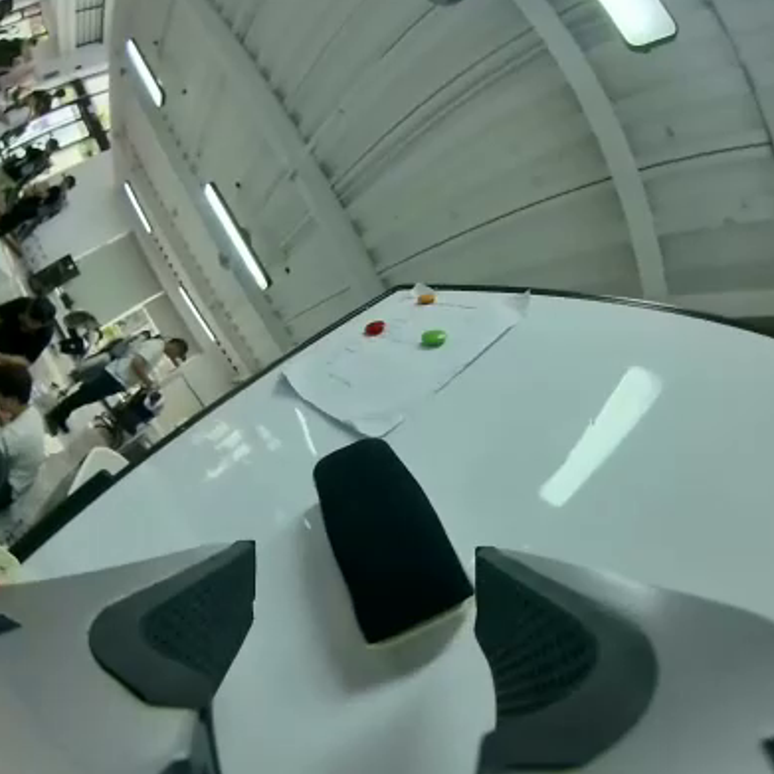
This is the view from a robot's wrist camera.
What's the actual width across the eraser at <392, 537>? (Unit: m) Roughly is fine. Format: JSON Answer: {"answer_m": 0.05}
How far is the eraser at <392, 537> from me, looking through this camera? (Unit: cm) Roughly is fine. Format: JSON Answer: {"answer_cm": 13}
